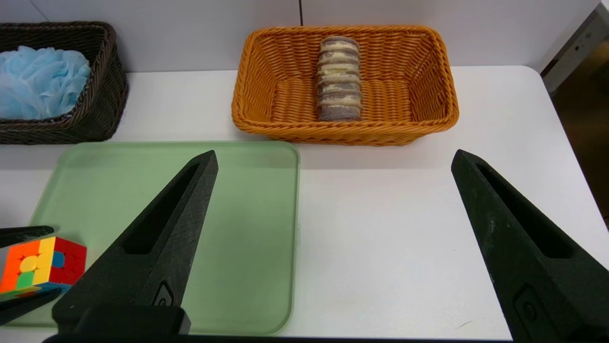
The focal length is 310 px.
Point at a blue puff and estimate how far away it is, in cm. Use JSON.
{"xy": [40, 81], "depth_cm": 43.1}
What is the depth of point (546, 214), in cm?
40.8
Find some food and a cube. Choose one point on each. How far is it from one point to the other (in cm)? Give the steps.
Food: pixel (338, 79), depth ≈ 44.9 cm
Cube: pixel (43, 261), depth ≈ 35.7 cm
Difference across the image ≈ 42.8 cm
Depth difference = 44.9 - 35.7 = 9.2 cm
Straight-line distance = sqrt(difference across the image^2 + depth difference^2) = sqrt(42.8^2 + 9.2^2) = 43.8 cm
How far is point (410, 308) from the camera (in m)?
0.363
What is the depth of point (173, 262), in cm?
8.0
